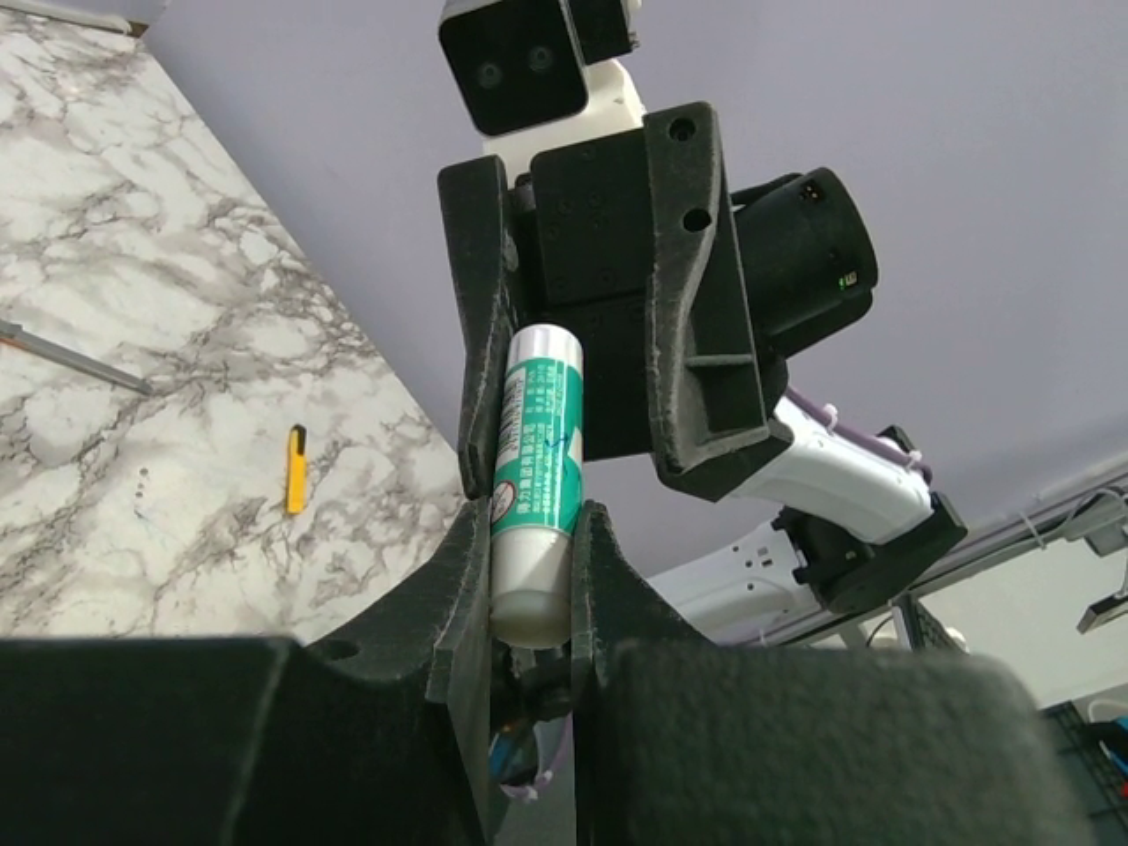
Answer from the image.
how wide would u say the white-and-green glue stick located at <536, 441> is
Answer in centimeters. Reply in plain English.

The breadth of the white-and-green glue stick located at <536, 441> is about 2 cm.

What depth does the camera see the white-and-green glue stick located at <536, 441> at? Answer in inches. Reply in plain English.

From the viewpoint of this photo, the white-and-green glue stick located at <536, 441> is 6 in away.

